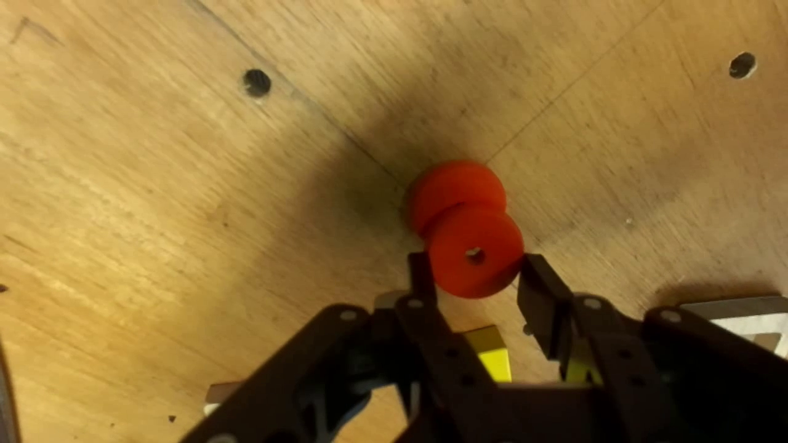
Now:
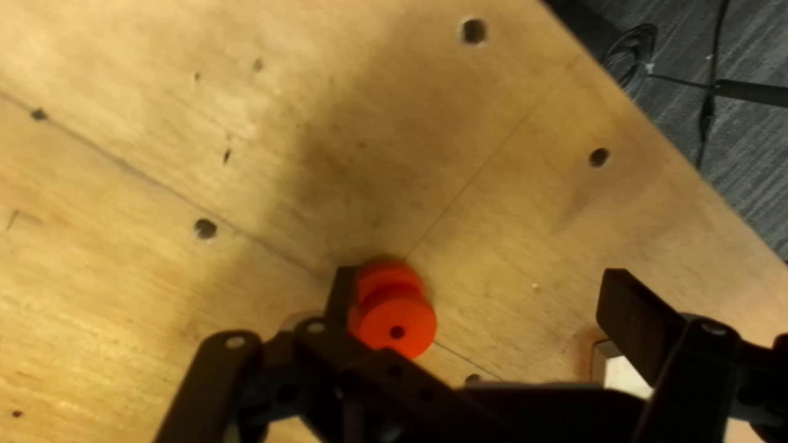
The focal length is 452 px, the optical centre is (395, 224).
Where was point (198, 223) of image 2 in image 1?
[249, 73]
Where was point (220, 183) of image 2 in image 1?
[284, 23]
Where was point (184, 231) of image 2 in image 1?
[230, 81]
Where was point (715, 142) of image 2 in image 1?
hidden
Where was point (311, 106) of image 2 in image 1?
out of view
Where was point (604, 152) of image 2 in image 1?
[748, 60]
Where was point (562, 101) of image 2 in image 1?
out of view
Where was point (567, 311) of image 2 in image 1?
[656, 259]
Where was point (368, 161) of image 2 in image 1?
[470, 22]
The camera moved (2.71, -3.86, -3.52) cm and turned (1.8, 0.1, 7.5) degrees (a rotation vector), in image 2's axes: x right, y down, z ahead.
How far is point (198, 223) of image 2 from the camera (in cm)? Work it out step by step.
Same point in image 1: (249, 73)
Lens distortion: small
Corrected for the turn = (249, 73) rotated by (-1.8, -0.1, -7.5) degrees = (232, 109)
Disparity in y = 109 − 223 = -114 px
Pixels from centre = 109 − 224 = -115 px
Depth = (focal length × move down − pixels from centre × move ahead) ÷ disparity = (452 × (-3.86) − (-115) × (-3.52)) ÷ (-114) = (-1744.72 − 404.8) ÷ (-114) = -2149.52 ÷ (-114) = 18.9 cm
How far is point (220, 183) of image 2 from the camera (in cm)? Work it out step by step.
Same point in image 1: (284, 23)
Lens distortion: small
Corrected for the turn = (284, 23) rotated by (-1.8, -0.1, -7.5) degrees = (261, 56)
Disparity in y = 56 − 183 = -127 px
Pixels from centre = 56 − 224 = -168 px
Depth = (focal length × move down − pixels from centre × move ahead) ÷ disparity = (452 × (-3.86) − (-168) × (-3.52)) ÷ (-127) = (-1744.72 − 591.36) ÷ (-127) = -2336.08 ÷ (-127) = 18.4 cm
